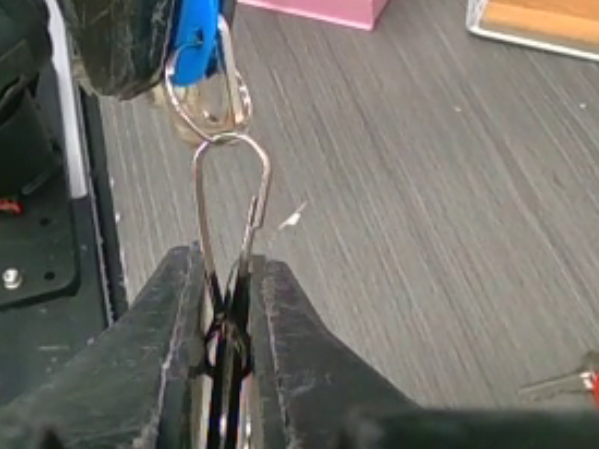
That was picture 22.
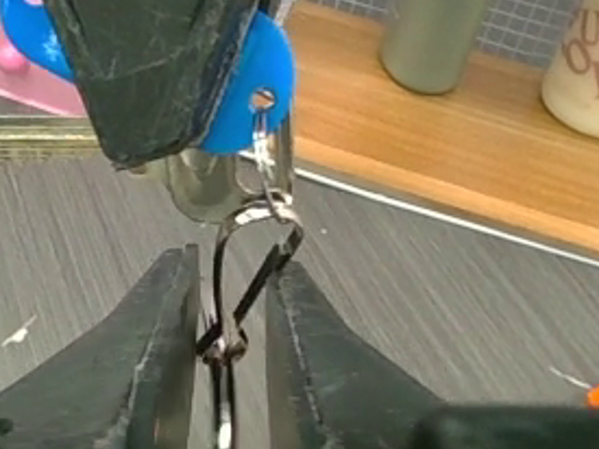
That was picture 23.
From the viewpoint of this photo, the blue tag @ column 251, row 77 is 120 millimetres away.
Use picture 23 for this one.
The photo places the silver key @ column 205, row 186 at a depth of 125 millimetres.
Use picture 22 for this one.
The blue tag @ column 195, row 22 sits 134 millimetres from the camera.
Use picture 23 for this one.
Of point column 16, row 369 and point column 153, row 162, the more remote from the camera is point column 16, row 369.
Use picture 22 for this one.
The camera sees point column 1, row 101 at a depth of 429 millimetres.
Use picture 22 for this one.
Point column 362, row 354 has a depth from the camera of 429 millimetres.
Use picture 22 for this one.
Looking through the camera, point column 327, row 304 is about 449 millimetres away.
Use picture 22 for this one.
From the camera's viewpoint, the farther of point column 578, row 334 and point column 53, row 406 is point column 578, row 334.
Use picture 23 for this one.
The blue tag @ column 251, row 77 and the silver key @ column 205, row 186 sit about 17 millimetres from each other.
